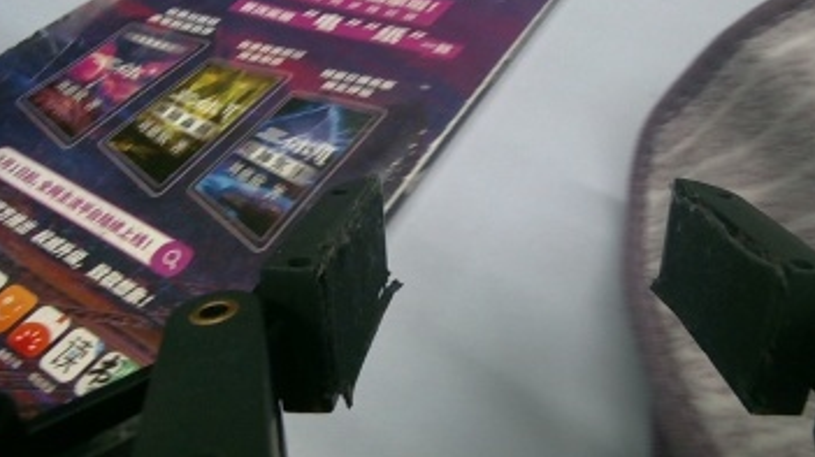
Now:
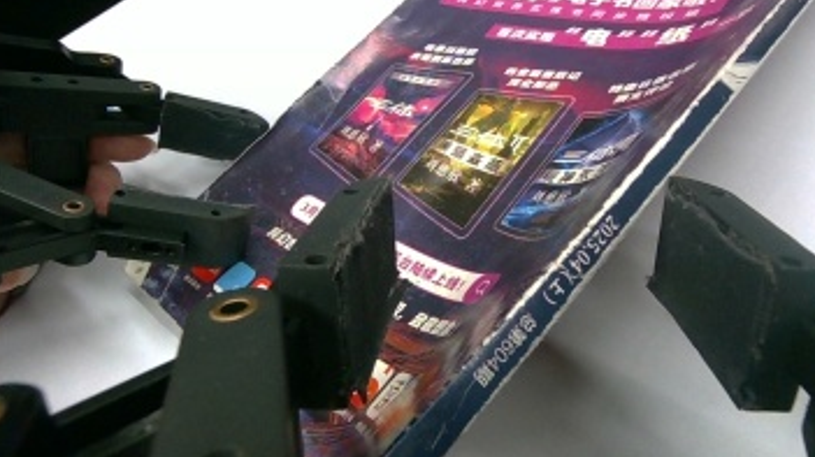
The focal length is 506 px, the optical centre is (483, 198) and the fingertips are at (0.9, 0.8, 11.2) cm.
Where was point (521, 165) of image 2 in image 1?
[227, 132]
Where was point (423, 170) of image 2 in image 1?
[135, 130]
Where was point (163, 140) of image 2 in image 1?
out of view
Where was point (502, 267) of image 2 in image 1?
[193, 240]
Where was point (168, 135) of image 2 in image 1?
out of view
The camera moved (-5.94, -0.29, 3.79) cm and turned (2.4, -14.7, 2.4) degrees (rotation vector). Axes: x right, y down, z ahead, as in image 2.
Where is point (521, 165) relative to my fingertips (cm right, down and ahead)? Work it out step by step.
Same point in image 1: (227, 132)
Lens distortion: small
Without the rotation = (227, 132) rotated by (-2.4, 14.7, -2.4) degrees = (373, 166)
Parallax in x = 373 - 521 = -148 px
Pixels from centre = 373 - 483 = -110 px
Depth = (focal length * move right - pixels from centre * move ahead) / parallax = (506 * (-5.94) - (-110) * 3.79) / (-148) = (-3005.64 - (-416.9)) / (-148) = -2588.74 / (-148) = 17.5 cm
Right of the camera = (x - centre x) * depth / focal length = (521 - 483) * 17.5 / 506 = 1.3 cm
Down from the camera = (y - centre y) * depth / focal length = (165 - 198) * 17.5 / 506 = -1.1 cm
Offset = (right, down, depth) - fingertips = (1.3, -1.1, 17.5) - (0.9, 0.8, 11.2) = (0.4, -1.9, 6.3) cm
Between the fingers? no
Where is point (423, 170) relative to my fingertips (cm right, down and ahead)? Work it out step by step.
Same point in image 1: (135, 130)
Lens distortion: small
Without the rotation = (135, 130) rotated by (-2.4, 14.7, -2.4) degrees = (300, 169)
Parallax in x = 300 - 423 = -123 px
Pixels from centre = 300 - 483 = -183 px
Depth = (focal length * move right - pixels from centre * move ahead) / parallax = (506 * (-5.94) - (-183) * 3.79) / (-123) = (-3005.64 - (-693.57)) / (-123) = -2312.07 / (-123) = 18.8 cm
Right of the camera = (x - centre x) * depth / focal length = (423 - 483) * 18.8 / 506 = -2.2 cm
Down from the camera = (y - centre y) * depth / focal length = (170 - 198) * 18.8 / 506 = -1.0 cm
Offset = (right, down, depth) - fingertips = (-2.2, -1.0, 18.8) - (0.9, 0.8, 11.2) = (-3.1, -1.8, 7.6) cm
Between the fingers? no
